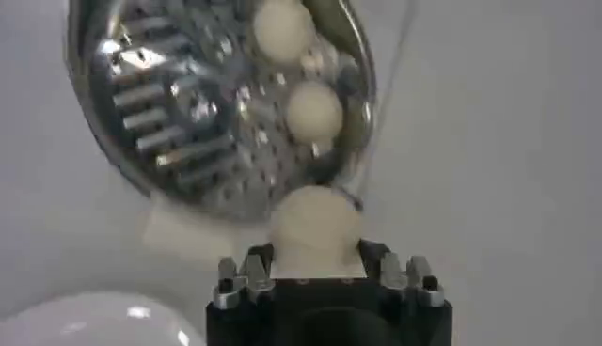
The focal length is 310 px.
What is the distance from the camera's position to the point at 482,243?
1.731 feet

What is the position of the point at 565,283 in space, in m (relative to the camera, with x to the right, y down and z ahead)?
(0.508, 0.205, 0.586)

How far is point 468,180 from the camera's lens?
20.76 inches

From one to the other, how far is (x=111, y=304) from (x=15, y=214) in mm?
157

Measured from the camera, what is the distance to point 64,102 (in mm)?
397

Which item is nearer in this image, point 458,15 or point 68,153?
point 68,153

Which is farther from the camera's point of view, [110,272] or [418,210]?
[418,210]

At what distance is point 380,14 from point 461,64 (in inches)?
10.00

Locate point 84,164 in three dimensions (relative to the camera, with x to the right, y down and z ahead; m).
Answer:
(-0.291, -0.018, 0.402)

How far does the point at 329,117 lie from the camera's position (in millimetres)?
372

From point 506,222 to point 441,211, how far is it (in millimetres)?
150

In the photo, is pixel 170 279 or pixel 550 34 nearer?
pixel 170 279

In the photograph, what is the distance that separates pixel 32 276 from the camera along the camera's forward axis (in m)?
0.365

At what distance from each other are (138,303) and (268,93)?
0.329 meters

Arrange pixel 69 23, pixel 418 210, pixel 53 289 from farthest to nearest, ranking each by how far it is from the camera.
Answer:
pixel 418 210 → pixel 53 289 → pixel 69 23

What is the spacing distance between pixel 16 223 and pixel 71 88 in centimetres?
18.0

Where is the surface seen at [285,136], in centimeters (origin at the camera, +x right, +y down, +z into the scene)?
(-2.3, -5.2, 39.3)

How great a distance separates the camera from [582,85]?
1.983 ft

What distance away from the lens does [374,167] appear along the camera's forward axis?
1.891ft

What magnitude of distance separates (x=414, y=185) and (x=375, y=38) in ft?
1.179

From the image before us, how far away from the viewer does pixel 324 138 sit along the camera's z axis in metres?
0.384

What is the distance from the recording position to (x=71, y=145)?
0.396m

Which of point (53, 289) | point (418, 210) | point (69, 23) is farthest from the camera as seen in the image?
point (418, 210)
